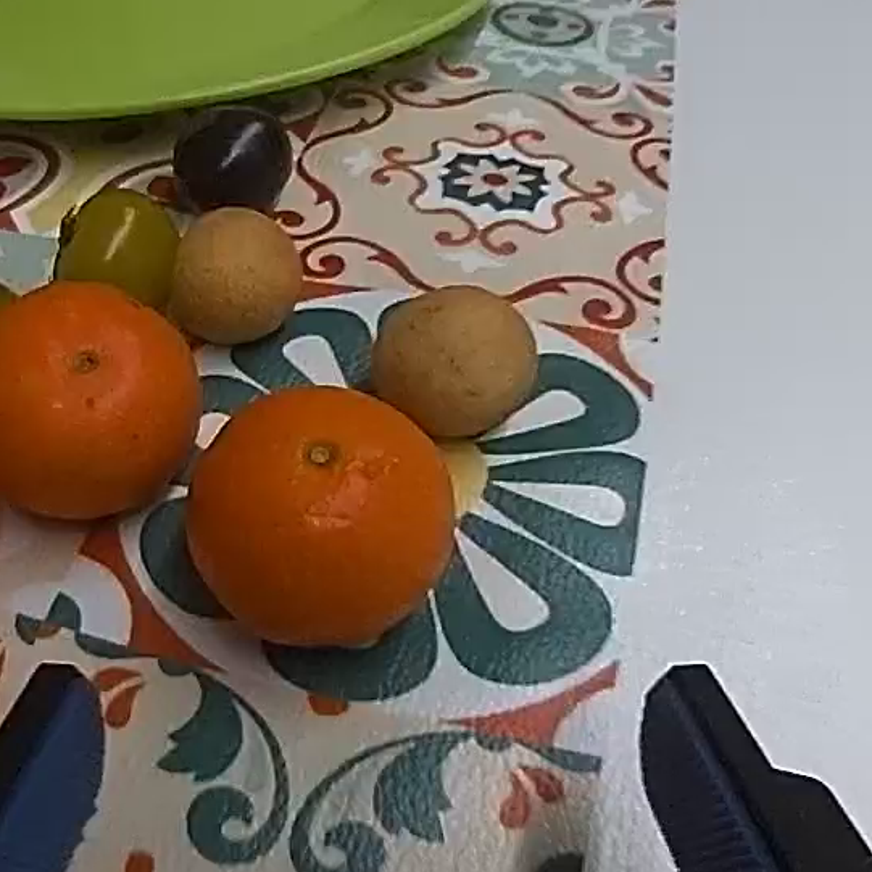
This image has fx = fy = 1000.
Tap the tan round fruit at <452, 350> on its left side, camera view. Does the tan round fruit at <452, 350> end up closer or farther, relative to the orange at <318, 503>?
farther

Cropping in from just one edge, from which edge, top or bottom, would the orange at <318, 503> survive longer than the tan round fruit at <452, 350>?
top

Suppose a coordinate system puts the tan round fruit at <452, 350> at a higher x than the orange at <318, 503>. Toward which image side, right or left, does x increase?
right

